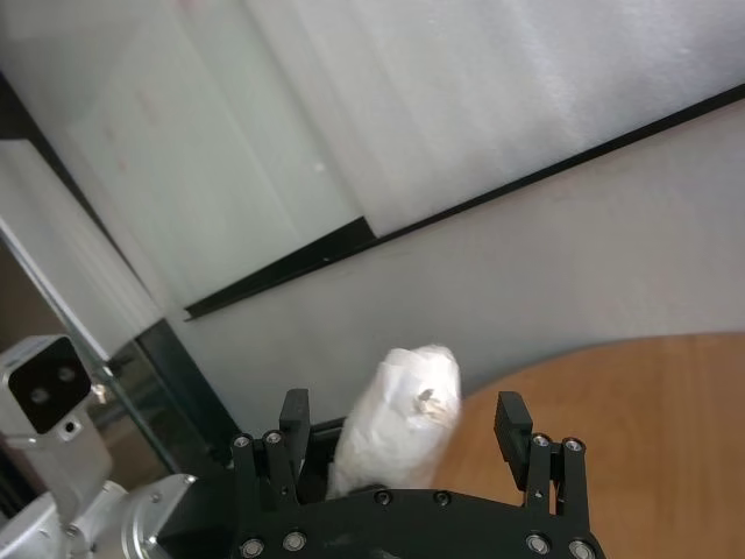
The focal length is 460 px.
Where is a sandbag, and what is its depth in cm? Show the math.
Position in the image: (397, 403)
Edges: (373, 484), (436, 345)
Size in the image = sqrt((436 - 373)^2 + (484 - 345)^2) = 153 px
True size: about 6.7 cm
Distance from the camera = focal length * true size / size in the image = 460 * 6.7 / 153 = 20.1 cm
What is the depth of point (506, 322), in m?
0.709
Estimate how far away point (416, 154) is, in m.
0.635
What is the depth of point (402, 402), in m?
0.189
